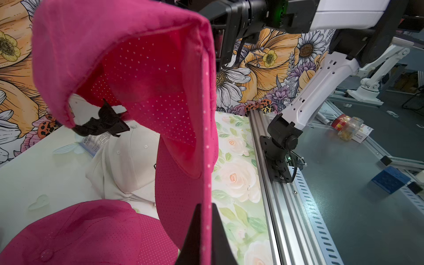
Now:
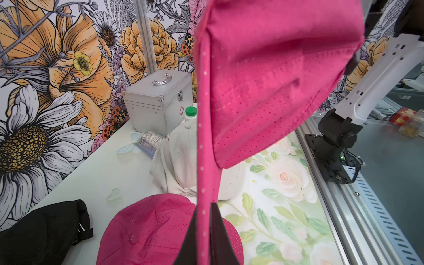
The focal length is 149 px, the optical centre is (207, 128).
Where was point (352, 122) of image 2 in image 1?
[295, 126]
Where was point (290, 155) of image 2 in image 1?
[243, 156]
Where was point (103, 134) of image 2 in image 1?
[40, 132]
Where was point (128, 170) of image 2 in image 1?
[64, 173]
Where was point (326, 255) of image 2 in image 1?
[259, 253]
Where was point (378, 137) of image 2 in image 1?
[321, 139]
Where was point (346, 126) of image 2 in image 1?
[289, 130]
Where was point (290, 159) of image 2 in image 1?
[242, 160]
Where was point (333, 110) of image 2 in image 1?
[280, 114]
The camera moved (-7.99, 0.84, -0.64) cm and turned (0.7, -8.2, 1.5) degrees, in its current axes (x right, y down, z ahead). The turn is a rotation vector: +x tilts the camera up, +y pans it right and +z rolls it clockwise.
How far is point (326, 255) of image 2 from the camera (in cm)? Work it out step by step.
Same point in image 1: (259, 253)
Lens distortion: small, but non-square pixels can throw off triangulation
Depth ≈ 30.1 cm
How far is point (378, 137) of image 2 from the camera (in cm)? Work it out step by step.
Same point in image 1: (321, 139)
Lens distortion: small
Without the rotation = (321, 139) rotated by (-0.7, 8.2, -1.5) degrees = (360, 139)
Shift in x = 360 - 378 = -18 px
Pixels from centre = 360 - 207 = 153 px
Depth = (focal length · move right - pixels from centre · move ahead) / shift = (149 · (-7.99) - 153 · (-0.64)) / (-18) = (-1190.51 - (-97.92)) / (-18) = -1092.59 / (-18) = 60.7 cm
